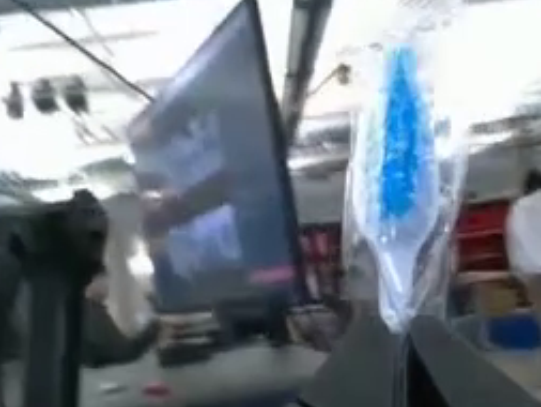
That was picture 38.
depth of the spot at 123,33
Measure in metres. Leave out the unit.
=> 4.24
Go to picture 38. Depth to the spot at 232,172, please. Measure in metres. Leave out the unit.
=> 1.07
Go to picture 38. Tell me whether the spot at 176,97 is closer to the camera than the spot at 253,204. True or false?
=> false
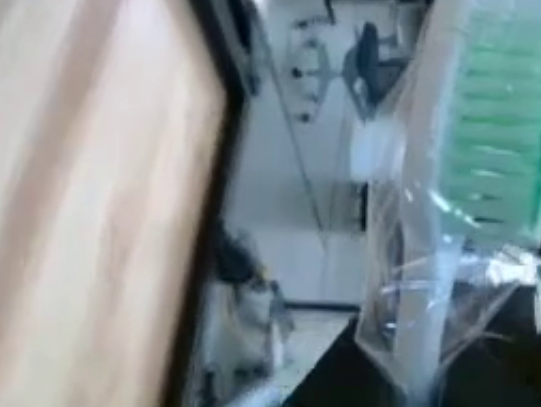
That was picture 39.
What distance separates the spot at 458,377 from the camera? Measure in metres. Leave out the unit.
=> 0.08
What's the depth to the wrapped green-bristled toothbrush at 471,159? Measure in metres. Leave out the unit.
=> 0.09
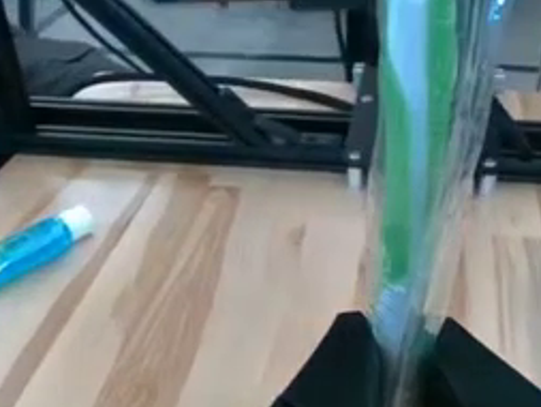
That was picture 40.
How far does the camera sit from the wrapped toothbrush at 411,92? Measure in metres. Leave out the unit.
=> 0.09
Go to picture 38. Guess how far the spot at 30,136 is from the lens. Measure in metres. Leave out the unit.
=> 4.64
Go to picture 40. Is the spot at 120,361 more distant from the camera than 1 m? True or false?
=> false
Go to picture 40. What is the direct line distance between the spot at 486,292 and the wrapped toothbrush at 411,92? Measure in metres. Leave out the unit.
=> 0.38
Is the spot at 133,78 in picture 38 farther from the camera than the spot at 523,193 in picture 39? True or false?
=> true
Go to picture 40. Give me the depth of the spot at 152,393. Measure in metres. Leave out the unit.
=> 0.40
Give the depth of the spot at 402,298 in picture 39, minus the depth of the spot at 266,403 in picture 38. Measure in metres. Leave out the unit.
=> -0.97
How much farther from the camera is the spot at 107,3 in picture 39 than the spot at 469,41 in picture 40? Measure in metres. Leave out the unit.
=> 0.32
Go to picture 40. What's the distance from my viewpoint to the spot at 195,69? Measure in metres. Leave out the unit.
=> 0.57
